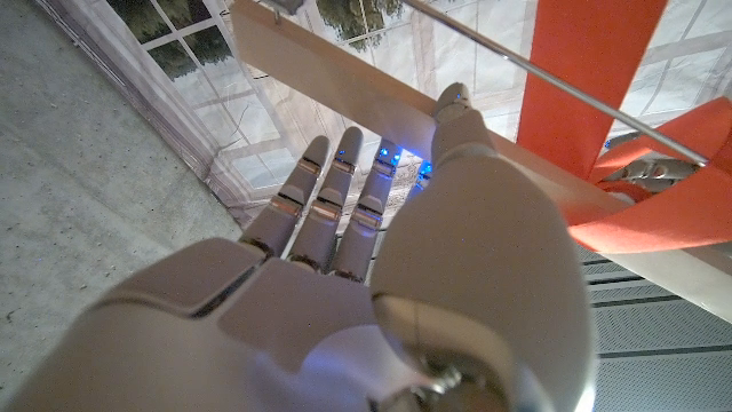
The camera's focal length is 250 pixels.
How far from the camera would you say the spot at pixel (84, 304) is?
49.0cm
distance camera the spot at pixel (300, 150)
66.2cm
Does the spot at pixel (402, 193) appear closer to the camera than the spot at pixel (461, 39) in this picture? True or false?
false
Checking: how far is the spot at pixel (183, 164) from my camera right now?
75.3cm
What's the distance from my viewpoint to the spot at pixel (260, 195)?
79.3cm
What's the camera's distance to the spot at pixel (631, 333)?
85.1cm
